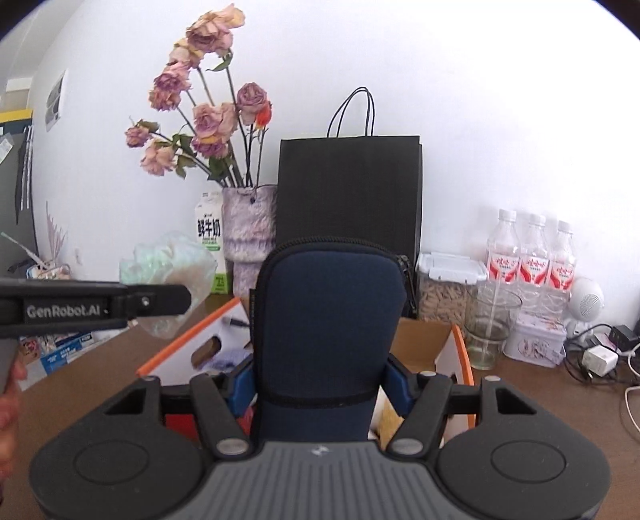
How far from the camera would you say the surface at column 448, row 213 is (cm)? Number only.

51.4

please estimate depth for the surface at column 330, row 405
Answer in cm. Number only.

11.4

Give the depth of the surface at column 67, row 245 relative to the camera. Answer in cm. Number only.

124.0

